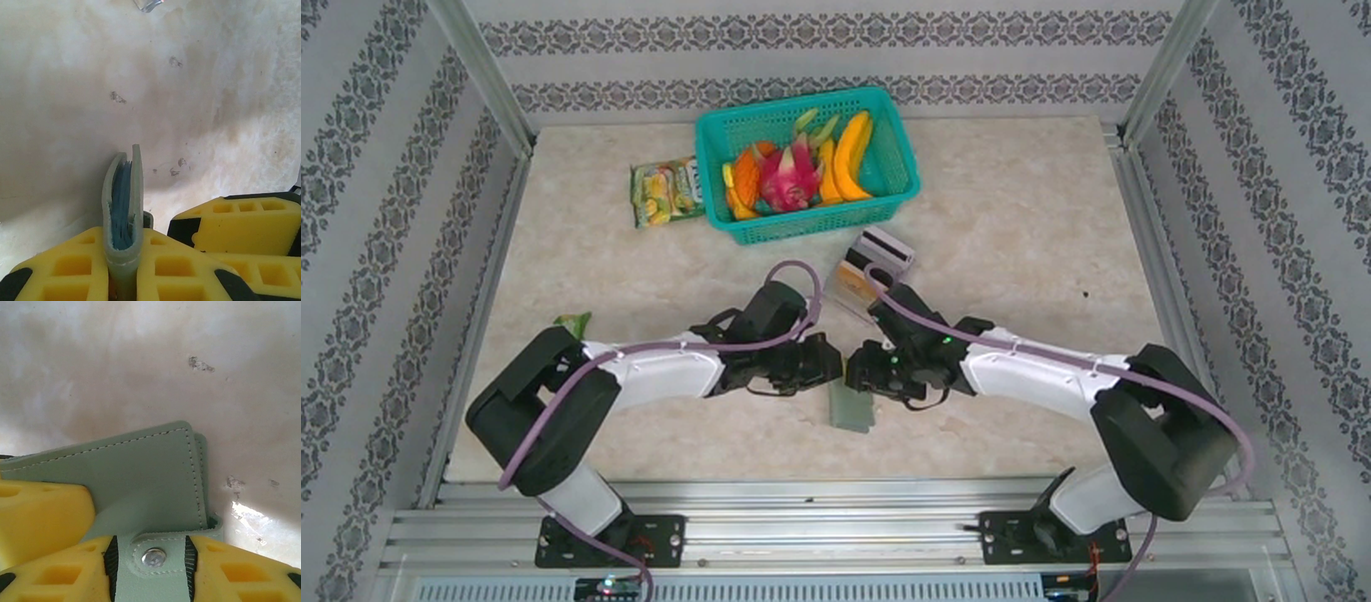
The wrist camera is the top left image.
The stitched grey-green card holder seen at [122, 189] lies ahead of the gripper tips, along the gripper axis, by 1 centimeter.
